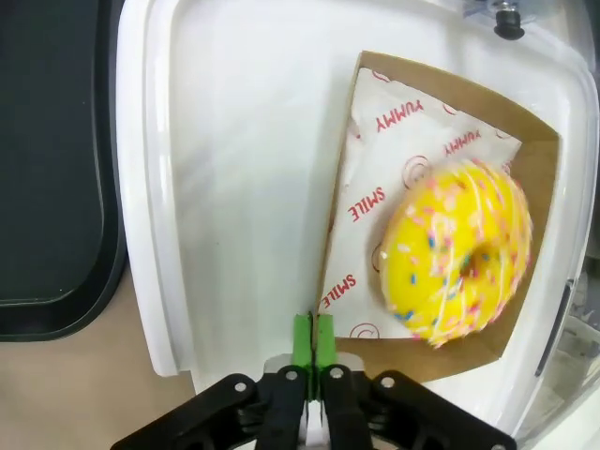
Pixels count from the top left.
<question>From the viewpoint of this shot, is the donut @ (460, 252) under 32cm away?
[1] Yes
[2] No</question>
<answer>[1] Yes</answer>
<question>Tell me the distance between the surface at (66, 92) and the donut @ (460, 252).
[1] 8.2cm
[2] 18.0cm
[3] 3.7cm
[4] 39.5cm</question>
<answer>[2] 18.0cm</answer>
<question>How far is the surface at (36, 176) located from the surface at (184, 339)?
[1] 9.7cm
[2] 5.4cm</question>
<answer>[1] 9.7cm</answer>
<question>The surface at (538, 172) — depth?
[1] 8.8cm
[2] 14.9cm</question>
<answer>[2] 14.9cm</answer>
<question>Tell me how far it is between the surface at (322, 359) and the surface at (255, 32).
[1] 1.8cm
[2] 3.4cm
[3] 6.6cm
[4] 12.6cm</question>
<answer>[4] 12.6cm</answer>
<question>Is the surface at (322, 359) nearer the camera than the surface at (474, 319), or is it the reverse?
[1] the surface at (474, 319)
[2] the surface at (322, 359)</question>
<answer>[2] the surface at (322, 359)</answer>
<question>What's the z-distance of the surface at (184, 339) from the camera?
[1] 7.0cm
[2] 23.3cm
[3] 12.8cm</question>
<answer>[3] 12.8cm</answer>
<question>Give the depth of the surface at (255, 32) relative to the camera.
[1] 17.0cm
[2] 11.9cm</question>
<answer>[2] 11.9cm</answer>
